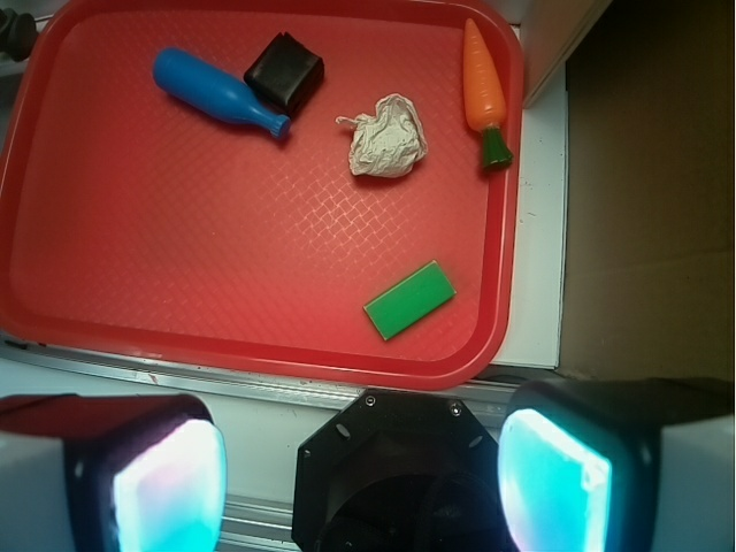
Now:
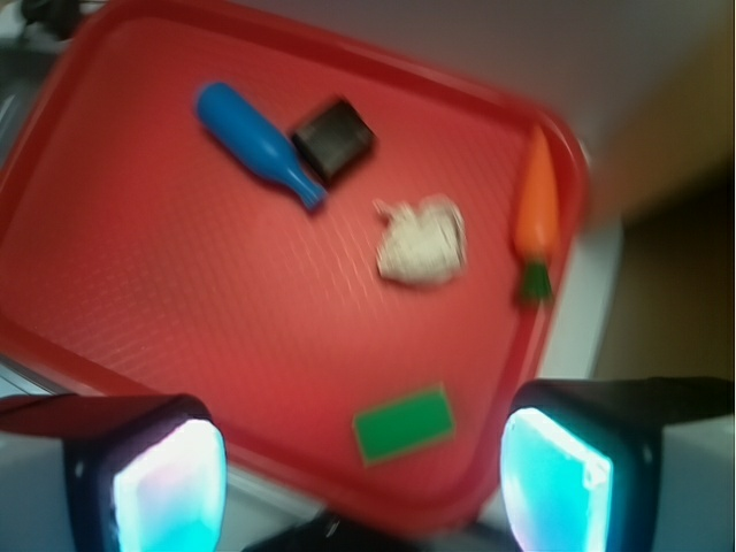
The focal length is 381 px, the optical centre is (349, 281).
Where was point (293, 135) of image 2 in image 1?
[246, 76]
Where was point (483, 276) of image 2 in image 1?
[448, 159]
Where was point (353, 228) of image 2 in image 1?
[322, 147]
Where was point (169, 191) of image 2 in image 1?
[150, 159]
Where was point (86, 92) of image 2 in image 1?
[53, 95]
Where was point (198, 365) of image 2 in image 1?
[217, 301]
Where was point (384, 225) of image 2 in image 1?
[349, 137]
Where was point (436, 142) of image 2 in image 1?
[376, 52]
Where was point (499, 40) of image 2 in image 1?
out of view
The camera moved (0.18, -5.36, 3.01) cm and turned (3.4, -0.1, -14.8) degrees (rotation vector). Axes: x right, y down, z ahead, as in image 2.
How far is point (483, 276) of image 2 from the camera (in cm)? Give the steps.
Same point in image 1: (448, 159)
Lens distortion: small
Corrected for the turn = (448, 159) rotated by (-3.4, 0.1, 14.8) degrees = (472, 212)
Shift in y = 212 − 276 = -64 px
Pixels from centre = 212 − 281 = -69 px
Depth = (focal length × move down − pixels from centre × move ahead) / shift = (381 × (-5.36) − (-69) × 3.01) / (-64) = (-2042.16 − (-207.69)) / (-64) = -1834.47 / (-64) = 28.7 cm
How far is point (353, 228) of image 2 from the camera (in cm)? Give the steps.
Same point in image 1: (322, 147)
Lens distortion: small
Corrected for the turn = (322, 147) rotated by (-3.4, 0.1, 14.8) degrees = (355, 169)
Shift in y = 169 − 228 = -59 px
Pixels from centre = 169 − 281 = -112 px
Depth = (focal length × move down − pixels from centre × move ahead) / shift = (381 × (-5.36) − (-112) × 3.01) / (-59) = (-2042.16 − (-337.12)) / (-59) = -1705.04 / (-59) = 28.9 cm
